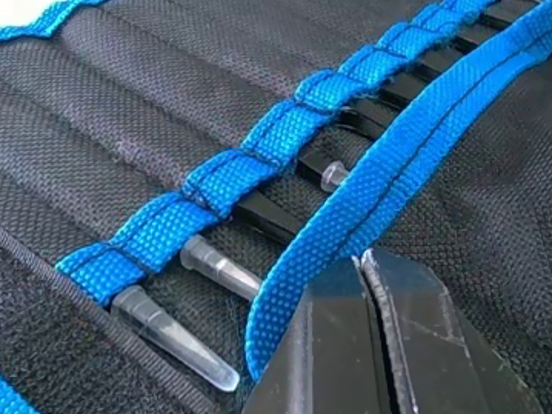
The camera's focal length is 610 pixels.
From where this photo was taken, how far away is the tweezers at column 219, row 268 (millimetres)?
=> 111 mm.
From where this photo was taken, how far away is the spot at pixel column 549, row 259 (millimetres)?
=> 113 mm.
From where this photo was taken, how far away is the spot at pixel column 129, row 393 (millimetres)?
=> 93 mm.
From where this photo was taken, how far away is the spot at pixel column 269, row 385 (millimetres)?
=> 69 mm.
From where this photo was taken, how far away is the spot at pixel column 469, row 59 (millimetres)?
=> 149 mm.
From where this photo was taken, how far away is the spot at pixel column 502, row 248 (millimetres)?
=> 114 mm.
